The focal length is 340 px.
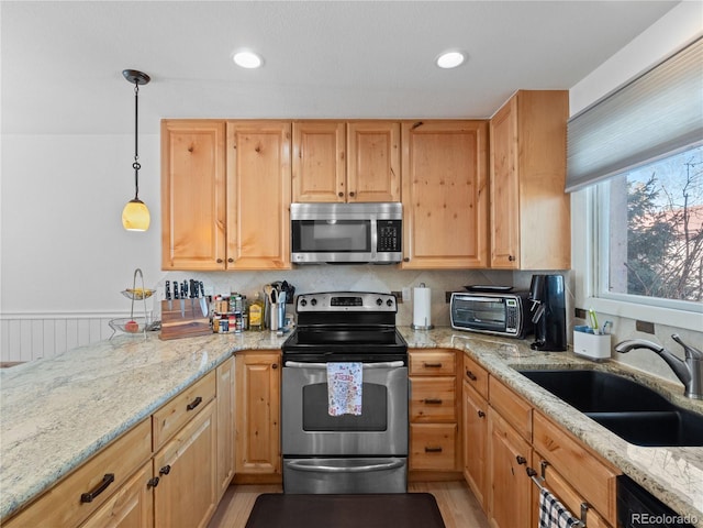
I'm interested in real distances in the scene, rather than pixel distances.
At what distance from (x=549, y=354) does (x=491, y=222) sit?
3.07ft

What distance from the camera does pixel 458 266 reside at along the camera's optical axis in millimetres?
2395

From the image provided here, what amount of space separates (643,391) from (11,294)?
13.3ft

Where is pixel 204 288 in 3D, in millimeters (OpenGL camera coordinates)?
(-1151, -194, -2662)

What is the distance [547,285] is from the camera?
183 centimetres

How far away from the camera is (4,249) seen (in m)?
2.64

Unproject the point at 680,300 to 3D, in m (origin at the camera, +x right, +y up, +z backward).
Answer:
(1.35, -0.15, -1.40)

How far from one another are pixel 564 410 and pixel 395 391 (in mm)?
1037

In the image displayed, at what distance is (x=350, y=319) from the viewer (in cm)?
255

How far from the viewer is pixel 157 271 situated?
8.84ft

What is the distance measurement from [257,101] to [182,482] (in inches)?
80.1

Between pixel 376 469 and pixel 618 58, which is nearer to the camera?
pixel 618 58

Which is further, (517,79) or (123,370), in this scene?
(517,79)

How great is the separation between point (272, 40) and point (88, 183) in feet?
6.96

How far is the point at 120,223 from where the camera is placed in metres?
2.70

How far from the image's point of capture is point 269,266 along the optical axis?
2.38 m

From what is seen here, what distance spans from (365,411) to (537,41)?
2081 millimetres

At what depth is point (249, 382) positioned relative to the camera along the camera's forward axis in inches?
80.9

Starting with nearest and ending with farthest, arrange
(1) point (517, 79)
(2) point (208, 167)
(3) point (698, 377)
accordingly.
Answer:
(3) point (698, 377) < (1) point (517, 79) < (2) point (208, 167)

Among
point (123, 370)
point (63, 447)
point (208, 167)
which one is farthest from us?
point (208, 167)

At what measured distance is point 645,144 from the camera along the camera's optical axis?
1.40 metres

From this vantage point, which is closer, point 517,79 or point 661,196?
point 661,196

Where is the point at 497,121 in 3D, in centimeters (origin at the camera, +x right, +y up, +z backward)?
(96, 94, -224)
